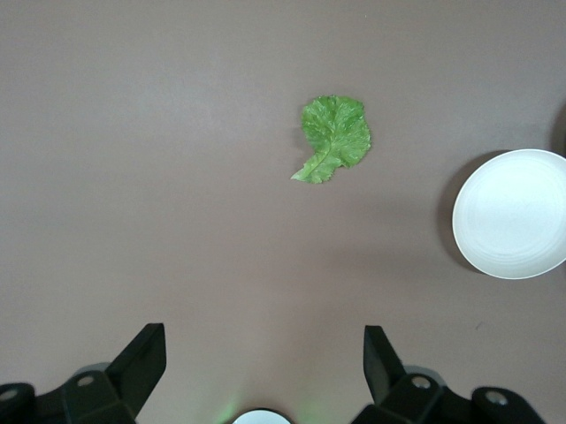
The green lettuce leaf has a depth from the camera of 58.5 cm.
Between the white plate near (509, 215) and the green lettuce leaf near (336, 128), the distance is 34.1 cm.
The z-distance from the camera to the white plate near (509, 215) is 59.8 cm.
